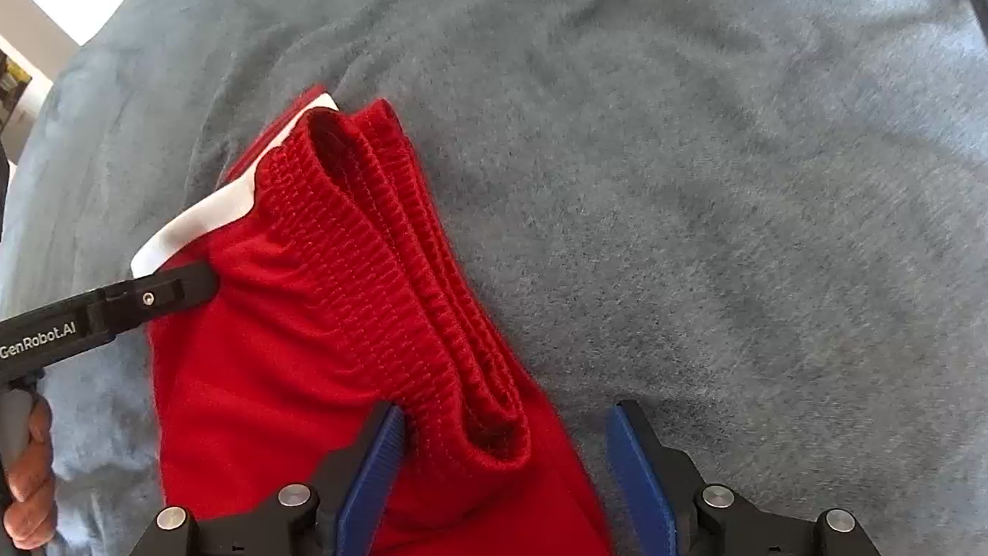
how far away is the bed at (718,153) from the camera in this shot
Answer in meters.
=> I'd say 0.124 meters.
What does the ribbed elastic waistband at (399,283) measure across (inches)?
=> Looks like 1.6 inches.
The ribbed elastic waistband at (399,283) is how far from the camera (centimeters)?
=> It's roughly 11.5 centimeters from the lens.
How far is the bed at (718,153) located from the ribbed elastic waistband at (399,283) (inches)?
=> ~4.1 inches
